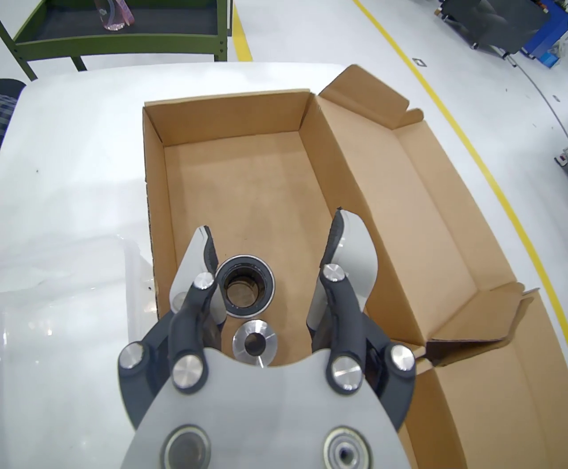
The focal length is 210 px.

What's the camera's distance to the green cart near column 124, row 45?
About 58.9cm.
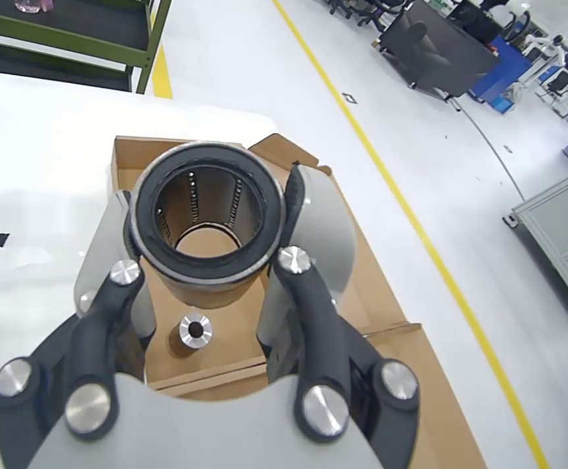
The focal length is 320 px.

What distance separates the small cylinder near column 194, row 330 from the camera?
About 36.0cm.
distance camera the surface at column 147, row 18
About 93.9cm.
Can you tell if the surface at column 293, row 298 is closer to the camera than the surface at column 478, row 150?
Yes.
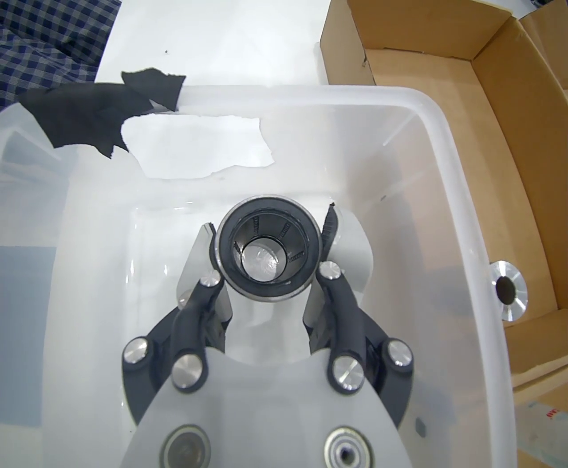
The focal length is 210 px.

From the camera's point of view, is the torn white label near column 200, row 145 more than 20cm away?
No.
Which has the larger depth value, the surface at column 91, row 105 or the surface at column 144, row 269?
The surface at column 144, row 269.
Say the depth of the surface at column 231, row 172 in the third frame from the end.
About 28.5cm.
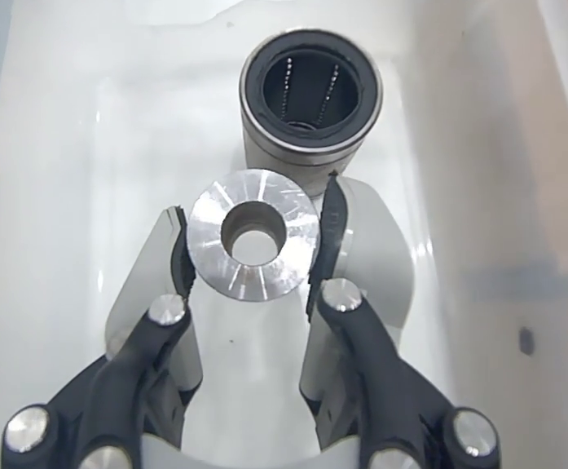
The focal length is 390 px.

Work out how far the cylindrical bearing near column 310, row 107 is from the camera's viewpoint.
About 15.7cm.
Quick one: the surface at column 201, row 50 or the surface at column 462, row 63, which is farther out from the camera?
The surface at column 201, row 50.
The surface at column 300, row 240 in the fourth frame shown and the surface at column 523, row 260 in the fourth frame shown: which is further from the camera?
The surface at column 523, row 260 in the fourth frame shown.
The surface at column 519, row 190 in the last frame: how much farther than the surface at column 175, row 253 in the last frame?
About 2.7cm.
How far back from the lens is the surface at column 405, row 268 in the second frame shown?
About 165.1cm.
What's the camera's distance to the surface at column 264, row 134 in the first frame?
About 31.6cm.
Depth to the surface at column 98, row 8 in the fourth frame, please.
About 16.3cm.
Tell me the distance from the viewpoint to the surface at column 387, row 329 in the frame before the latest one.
About 12.6cm.
